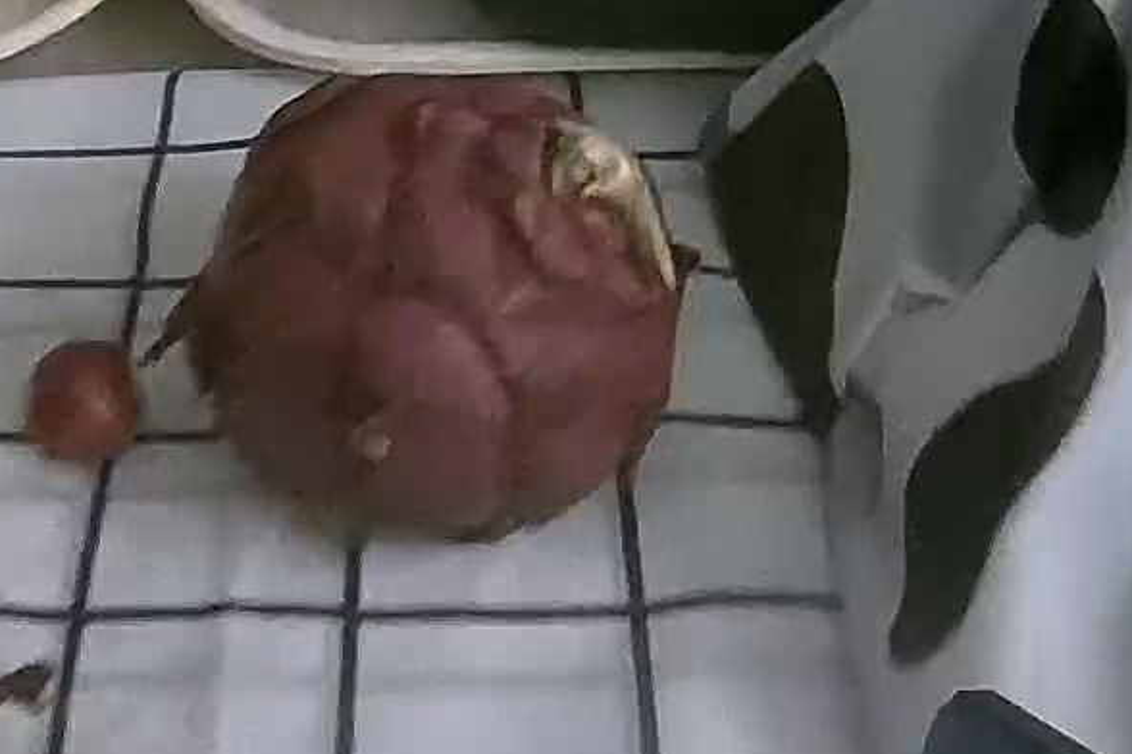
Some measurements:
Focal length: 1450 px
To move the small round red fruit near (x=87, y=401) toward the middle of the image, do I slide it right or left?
right
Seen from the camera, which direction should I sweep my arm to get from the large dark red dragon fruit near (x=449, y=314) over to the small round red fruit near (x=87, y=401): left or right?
left
